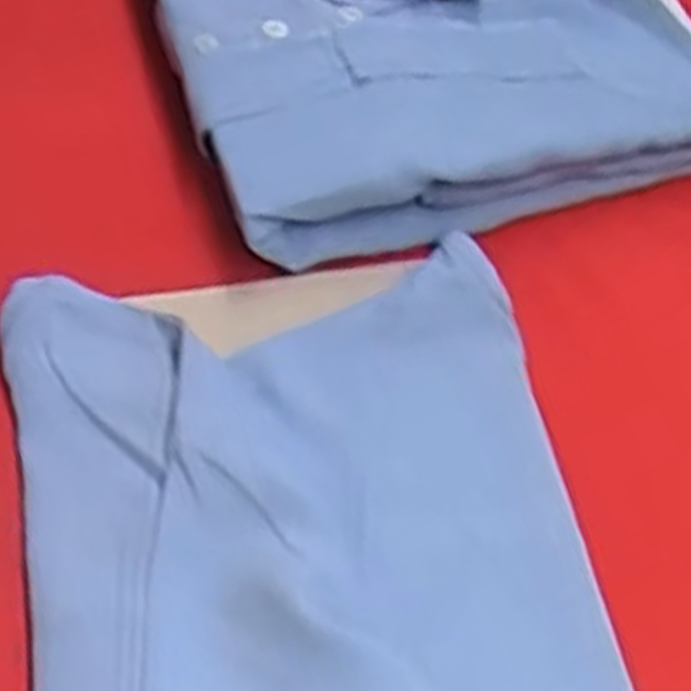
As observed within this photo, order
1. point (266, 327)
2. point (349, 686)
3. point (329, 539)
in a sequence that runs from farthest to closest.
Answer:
point (266, 327) > point (329, 539) > point (349, 686)

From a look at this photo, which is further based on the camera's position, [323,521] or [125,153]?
[125,153]

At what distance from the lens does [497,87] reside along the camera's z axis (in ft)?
1.771

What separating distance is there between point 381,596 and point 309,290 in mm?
152

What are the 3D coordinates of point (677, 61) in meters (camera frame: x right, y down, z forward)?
(0.157, -0.133, 0.580)

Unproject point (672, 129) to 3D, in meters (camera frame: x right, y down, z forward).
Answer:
(0.148, -0.097, 0.555)

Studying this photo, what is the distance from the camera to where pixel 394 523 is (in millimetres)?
448

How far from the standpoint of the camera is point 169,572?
16.74 inches

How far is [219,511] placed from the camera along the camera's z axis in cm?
43.8

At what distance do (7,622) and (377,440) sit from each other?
0.162 m

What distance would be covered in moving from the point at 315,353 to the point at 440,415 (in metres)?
0.057

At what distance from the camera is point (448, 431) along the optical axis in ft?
1.555

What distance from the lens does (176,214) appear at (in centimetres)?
52.7

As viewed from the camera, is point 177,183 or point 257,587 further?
point 177,183

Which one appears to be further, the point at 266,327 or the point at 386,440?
the point at 266,327

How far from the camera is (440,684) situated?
15.95 inches

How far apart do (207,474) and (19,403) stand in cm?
8.5

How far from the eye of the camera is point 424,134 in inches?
20.37

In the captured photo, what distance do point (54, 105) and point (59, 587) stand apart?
0.775 ft

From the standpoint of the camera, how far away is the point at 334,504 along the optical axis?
0.448 m

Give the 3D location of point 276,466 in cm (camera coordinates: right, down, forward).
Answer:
(-2.6, 4.6, 45.4)

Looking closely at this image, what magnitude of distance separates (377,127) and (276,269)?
7.3 centimetres

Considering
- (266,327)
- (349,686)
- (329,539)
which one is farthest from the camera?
(266,327)
